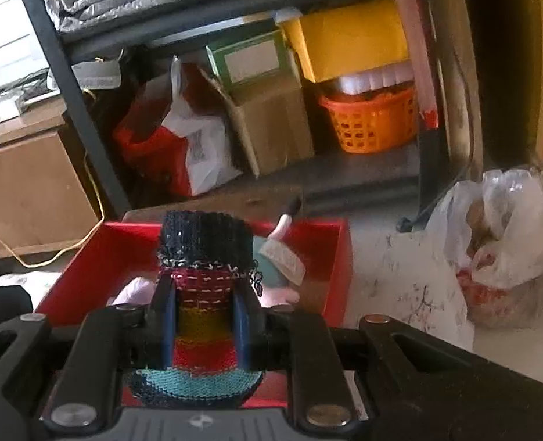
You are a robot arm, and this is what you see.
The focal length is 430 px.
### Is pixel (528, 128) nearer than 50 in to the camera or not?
yes

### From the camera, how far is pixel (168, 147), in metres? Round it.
approximately 0.76 m

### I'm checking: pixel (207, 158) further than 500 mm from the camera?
yes

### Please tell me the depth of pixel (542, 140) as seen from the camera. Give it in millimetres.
approximately 684 mm

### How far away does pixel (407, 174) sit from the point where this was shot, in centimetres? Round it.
approximately 75 cm

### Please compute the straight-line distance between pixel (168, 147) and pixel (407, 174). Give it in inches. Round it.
approximately 17 in

